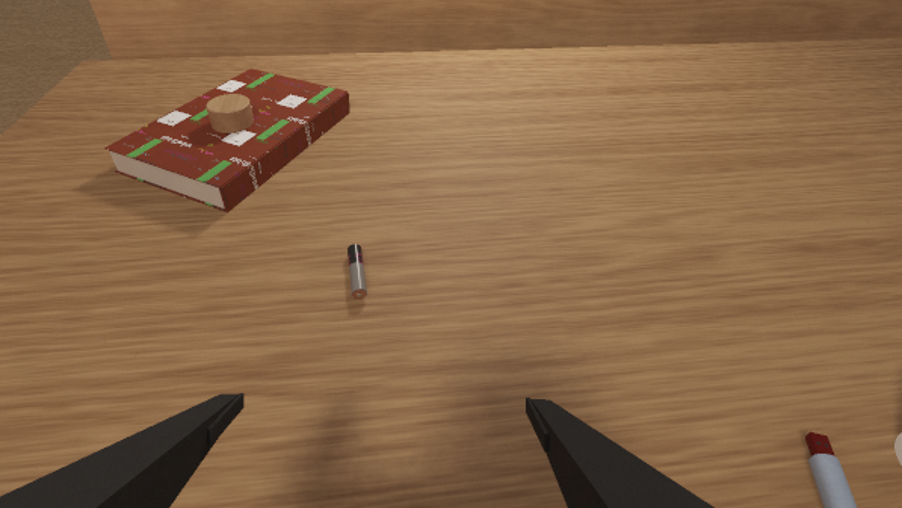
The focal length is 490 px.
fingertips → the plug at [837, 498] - 23.6 centimetres.
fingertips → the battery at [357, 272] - 19.9 centimetres.
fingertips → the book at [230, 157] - 32.9 centimetres.
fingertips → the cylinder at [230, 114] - 36.2 centimetres.
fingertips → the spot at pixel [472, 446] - 14.1 centimetres.
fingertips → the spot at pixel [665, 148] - 44.4 centimetres.
